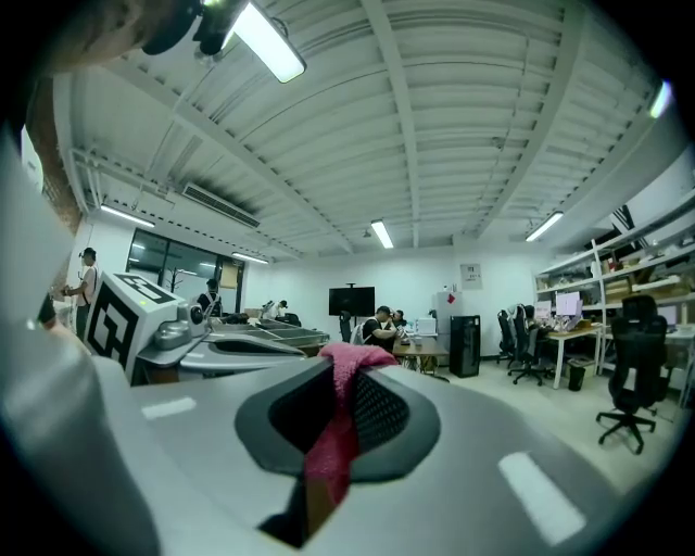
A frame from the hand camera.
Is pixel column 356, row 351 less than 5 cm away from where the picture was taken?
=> No.
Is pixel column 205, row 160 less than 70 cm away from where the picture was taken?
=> No.
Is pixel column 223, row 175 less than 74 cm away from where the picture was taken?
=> No.
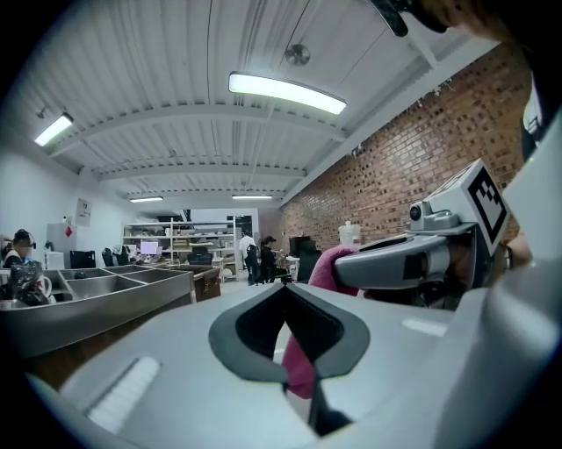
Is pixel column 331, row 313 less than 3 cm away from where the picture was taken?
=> No.
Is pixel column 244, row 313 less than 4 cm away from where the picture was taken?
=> No.
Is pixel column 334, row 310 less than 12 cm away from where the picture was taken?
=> Yes.
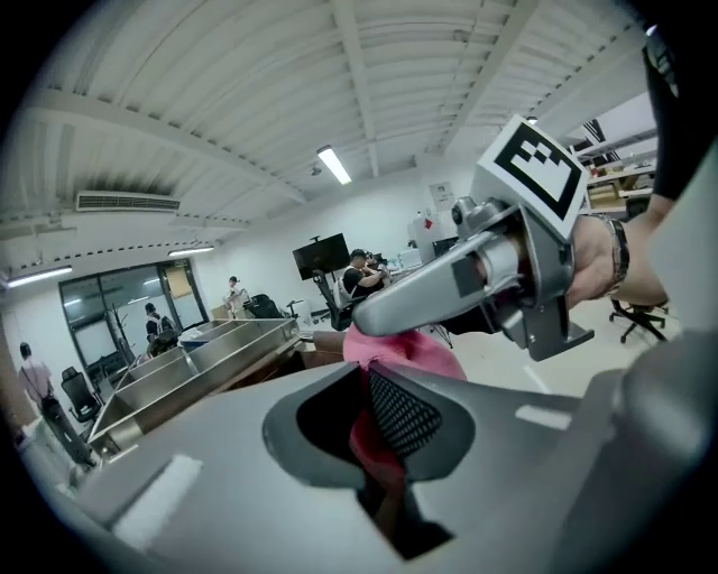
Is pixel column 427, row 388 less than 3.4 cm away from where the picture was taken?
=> No.
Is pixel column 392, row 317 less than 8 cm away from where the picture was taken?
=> No.
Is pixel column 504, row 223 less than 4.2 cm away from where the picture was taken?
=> No.
